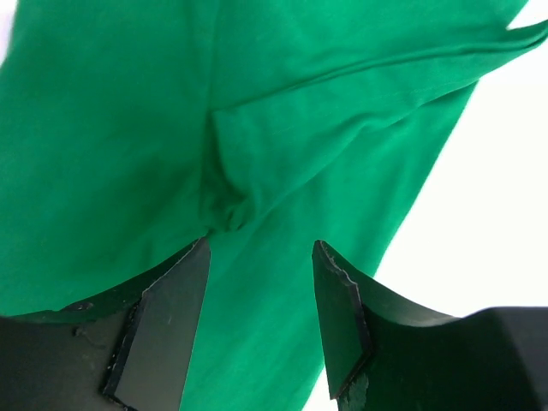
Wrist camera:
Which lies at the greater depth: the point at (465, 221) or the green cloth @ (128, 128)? point at (465, 221)
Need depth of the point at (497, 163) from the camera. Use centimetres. 21.4
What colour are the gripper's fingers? The gripper's fingers are black or very dark grey.
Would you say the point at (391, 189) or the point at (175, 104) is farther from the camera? point at (391, 189)
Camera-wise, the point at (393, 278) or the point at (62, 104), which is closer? point at (62, 104)
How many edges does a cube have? Twelve edges
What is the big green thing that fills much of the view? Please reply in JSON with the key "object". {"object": "cloth"}
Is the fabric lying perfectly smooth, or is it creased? Creased, with a fold
